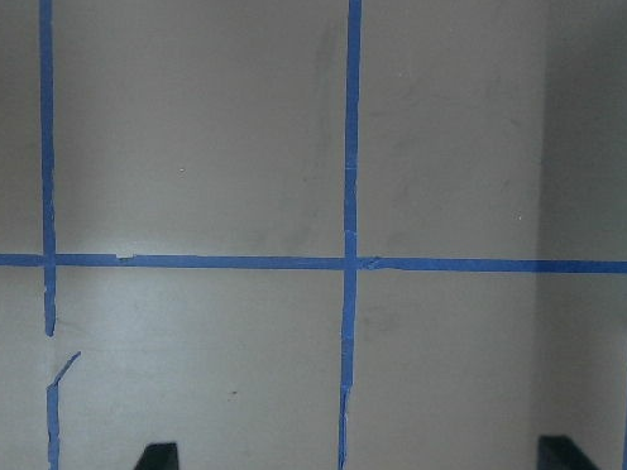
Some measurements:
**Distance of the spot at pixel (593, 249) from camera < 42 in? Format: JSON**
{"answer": true}

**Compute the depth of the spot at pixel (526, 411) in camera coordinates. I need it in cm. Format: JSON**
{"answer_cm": 49.3}

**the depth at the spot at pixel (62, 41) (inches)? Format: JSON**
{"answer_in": 18.4}

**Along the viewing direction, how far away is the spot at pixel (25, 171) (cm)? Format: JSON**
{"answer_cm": 47.7}

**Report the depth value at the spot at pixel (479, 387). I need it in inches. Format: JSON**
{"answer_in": 19.4}

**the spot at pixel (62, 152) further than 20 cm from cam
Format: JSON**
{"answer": true}

